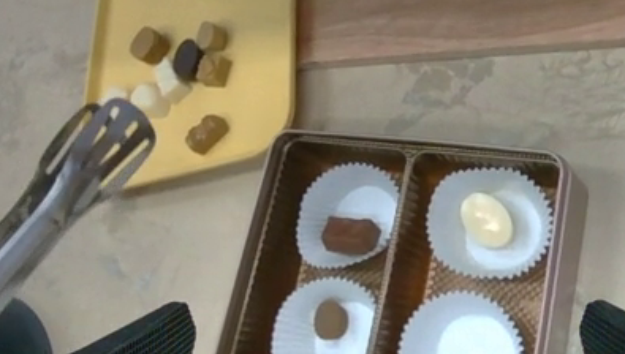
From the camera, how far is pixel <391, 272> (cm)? 41.0cm
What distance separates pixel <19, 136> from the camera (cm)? 71.8cm
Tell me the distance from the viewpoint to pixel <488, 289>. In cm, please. 40.6cm
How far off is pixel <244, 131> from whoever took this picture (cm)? 53.9cm
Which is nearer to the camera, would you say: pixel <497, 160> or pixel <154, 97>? pixel <497, 160>
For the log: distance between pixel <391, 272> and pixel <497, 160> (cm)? 9.2cm
